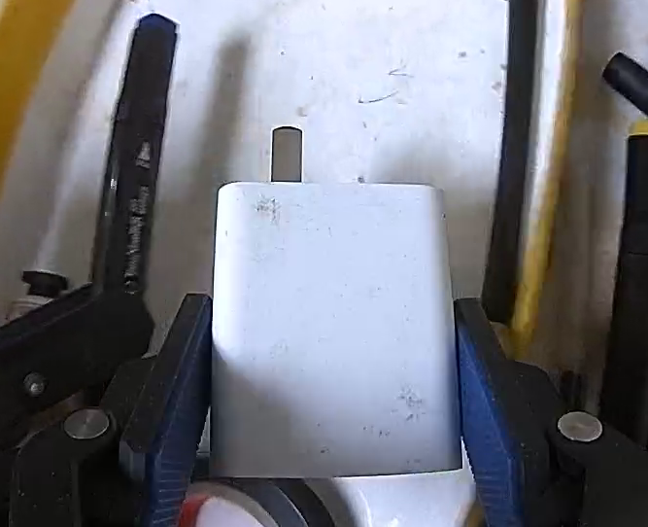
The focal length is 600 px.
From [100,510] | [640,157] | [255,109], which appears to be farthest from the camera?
[255,109]

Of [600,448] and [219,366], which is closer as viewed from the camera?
[600,448]

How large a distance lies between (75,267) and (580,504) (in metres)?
0.181

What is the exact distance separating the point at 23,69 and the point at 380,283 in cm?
16.8

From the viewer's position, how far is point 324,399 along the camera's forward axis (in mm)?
102

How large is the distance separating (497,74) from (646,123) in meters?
0.045

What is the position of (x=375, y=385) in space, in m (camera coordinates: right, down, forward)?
(0.009, 0.021, 0.103)

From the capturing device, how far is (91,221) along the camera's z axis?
0.665ft

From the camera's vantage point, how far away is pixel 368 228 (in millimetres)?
110

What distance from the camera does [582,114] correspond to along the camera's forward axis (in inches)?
5.87

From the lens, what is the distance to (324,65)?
181 mm

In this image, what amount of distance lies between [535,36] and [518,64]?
10 mm

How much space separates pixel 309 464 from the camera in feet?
0.332

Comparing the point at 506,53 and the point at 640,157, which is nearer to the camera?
the point at 640,157

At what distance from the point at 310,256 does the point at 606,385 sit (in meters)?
0.076

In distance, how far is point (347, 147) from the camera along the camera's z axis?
0.562 feet

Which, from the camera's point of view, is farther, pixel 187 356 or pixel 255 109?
pixel 255 109

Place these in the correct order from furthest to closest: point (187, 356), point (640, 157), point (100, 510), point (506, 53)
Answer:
point (506, 53), point (640, 157), point (187, 356), point (100, 510)

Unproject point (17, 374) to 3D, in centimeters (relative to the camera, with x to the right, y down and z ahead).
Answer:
(-6.9, 2.7, 12.2)

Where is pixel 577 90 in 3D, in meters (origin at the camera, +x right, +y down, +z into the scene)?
(0.070, -0.046, 0.151)

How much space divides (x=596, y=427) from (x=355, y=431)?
0.134ft

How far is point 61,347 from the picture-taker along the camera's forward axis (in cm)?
13.4

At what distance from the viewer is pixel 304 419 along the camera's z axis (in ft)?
0.335
